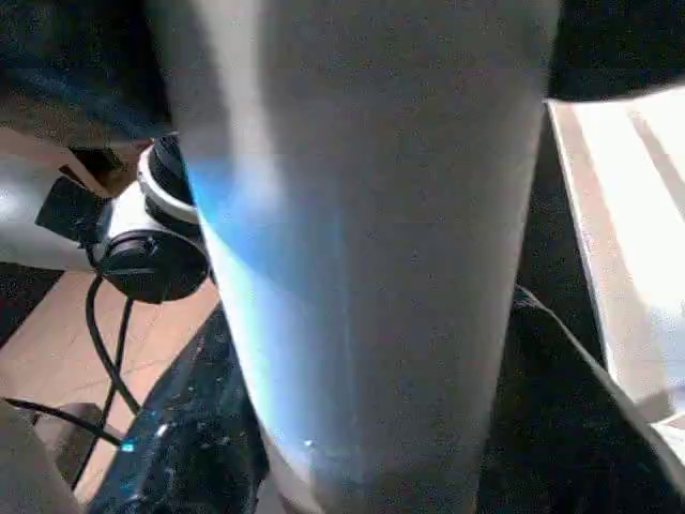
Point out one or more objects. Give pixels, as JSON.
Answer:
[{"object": "leg", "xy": [354, 245]}]

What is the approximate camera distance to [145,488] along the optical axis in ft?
0.183

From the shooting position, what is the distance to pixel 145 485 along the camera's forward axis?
0.056 meters
